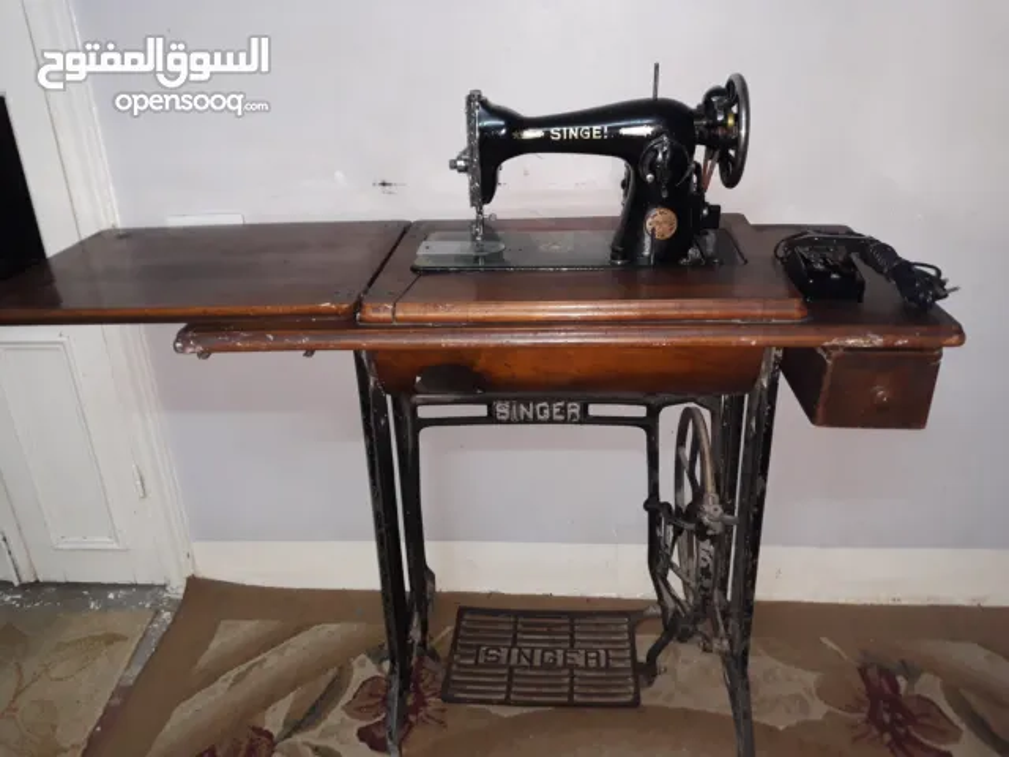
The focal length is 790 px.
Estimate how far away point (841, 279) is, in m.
0.99
